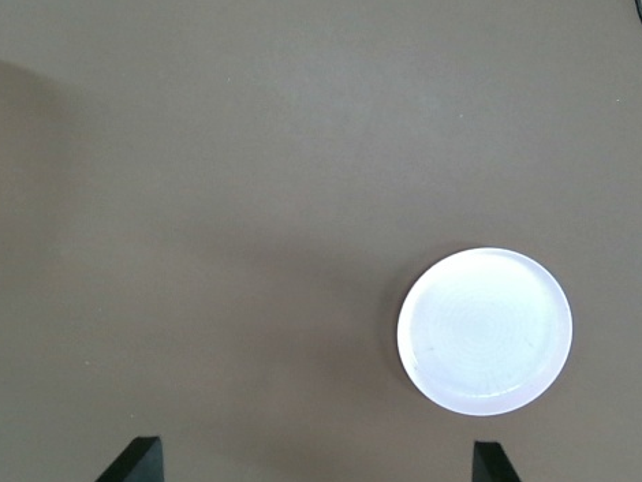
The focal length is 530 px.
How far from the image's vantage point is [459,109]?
21.12 inches

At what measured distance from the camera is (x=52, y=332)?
0.606 m

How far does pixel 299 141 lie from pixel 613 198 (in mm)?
334

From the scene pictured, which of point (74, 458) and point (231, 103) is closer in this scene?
point (231, 103)

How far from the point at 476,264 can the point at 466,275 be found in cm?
1.5

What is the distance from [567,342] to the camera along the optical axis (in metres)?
0.543

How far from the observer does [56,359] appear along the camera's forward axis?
61.0cm

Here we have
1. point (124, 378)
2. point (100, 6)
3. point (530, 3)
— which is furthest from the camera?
point (124, 378)

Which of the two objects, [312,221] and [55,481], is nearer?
[312,221]

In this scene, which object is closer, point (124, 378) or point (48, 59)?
point (48, 59)

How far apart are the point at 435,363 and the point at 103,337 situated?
36.9cm

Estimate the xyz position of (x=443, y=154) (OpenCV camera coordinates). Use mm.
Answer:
(127, -89, 543)

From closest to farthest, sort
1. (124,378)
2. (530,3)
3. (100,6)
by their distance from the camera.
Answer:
(530,3)
(100,6)
(124,378)

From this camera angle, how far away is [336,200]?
0.559 m

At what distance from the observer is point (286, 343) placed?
0.584m

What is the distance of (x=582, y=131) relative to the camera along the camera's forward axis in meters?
0.528

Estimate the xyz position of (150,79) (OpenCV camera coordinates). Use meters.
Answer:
(-0.174, -0.165, 0.560)

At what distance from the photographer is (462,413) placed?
0.562 metres

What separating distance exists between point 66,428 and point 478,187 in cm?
53.9

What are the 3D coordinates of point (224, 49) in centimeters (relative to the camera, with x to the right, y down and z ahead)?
(-9.7, -19.4, 55.0)

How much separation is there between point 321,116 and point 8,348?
17.21 inches

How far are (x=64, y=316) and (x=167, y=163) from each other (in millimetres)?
209

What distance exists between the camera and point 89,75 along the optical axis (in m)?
0.566
